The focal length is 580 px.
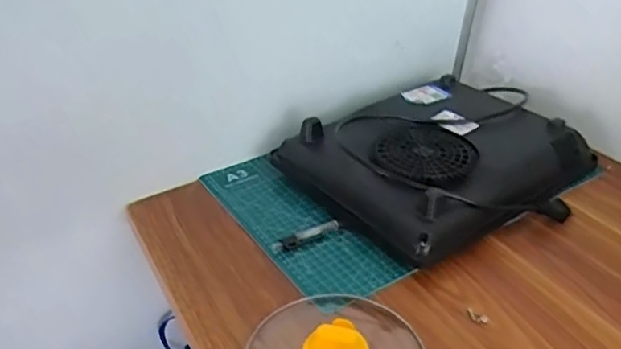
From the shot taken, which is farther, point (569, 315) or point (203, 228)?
point (203, 228)

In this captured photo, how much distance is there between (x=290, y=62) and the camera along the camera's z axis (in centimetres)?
74.9

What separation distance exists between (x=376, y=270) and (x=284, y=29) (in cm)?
29.9

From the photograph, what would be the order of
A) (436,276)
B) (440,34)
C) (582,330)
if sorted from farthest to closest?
(440,34) > (436,276) > (582,330)

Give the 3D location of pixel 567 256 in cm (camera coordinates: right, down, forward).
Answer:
(28.0, 8.9, 63.5)

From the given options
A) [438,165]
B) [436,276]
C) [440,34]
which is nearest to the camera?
[436,276]

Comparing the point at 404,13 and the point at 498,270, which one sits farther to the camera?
the point at 404,13

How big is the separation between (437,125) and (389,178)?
13.3 centimetres

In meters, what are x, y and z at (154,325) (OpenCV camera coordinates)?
(-0.251, 0.241, 0.935)

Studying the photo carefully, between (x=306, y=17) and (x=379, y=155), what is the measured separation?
0.623 feet

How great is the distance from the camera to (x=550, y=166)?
70.0cm

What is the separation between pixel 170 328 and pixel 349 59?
0.50 meters

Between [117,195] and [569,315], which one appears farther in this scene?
[117,195]

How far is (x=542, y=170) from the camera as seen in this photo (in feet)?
2.28

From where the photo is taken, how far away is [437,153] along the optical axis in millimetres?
704

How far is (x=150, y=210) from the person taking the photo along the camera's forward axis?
29.61 inches

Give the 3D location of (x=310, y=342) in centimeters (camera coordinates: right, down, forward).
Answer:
(0.0, 14.4, 50.1)

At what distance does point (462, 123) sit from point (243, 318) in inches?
15.08

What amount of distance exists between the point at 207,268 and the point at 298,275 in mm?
98

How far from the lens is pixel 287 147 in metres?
0.76

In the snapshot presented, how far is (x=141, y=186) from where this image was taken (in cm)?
73.8

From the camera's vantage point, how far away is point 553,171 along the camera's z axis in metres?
0.71

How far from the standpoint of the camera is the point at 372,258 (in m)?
0.64
